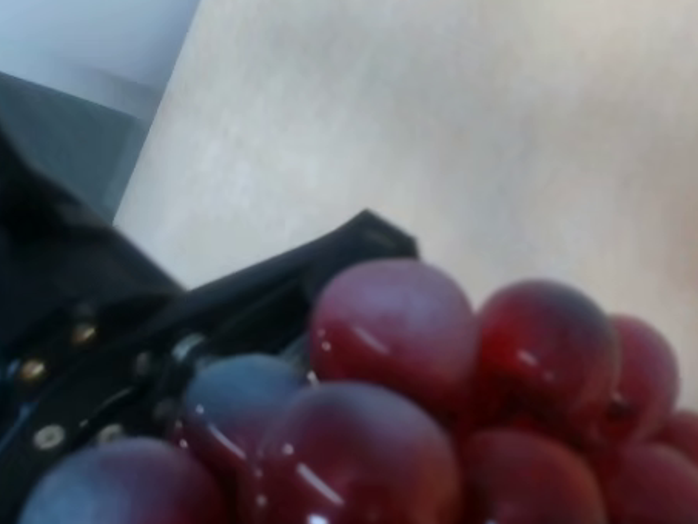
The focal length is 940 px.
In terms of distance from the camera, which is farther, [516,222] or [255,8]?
[255,8]

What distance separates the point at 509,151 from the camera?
0.465 meters

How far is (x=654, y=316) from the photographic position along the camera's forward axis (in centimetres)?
38.1

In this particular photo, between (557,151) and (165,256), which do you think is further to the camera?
(165,256)

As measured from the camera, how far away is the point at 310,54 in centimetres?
63.7

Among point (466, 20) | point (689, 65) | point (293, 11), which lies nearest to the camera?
point (689, 65)

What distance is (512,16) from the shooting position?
0.479 metres

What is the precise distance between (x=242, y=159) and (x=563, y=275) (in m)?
0.332

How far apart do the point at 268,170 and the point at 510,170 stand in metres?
0.240

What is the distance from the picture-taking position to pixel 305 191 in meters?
0.615

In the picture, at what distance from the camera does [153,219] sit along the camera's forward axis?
2.675 ft

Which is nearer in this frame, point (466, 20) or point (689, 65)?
point (689, 65)

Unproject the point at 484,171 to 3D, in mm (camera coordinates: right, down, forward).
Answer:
(68, -45, 478)

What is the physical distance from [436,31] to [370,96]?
0.062 m

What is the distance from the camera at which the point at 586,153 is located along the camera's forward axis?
42.5cm

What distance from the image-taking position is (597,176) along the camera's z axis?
41.7cm

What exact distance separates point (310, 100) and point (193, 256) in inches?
7.04

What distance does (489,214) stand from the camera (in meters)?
0.470

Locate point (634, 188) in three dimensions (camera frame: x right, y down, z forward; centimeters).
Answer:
(12.1, -3.1, 39.9)

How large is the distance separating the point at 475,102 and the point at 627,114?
0.334 feet

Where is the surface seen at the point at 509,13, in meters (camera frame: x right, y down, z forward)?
(0.080, -0.124, 0.481)

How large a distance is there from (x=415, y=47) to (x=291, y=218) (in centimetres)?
14.5

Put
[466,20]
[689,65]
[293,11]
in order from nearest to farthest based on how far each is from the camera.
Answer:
[689,65] → [466,20] → [293,11]
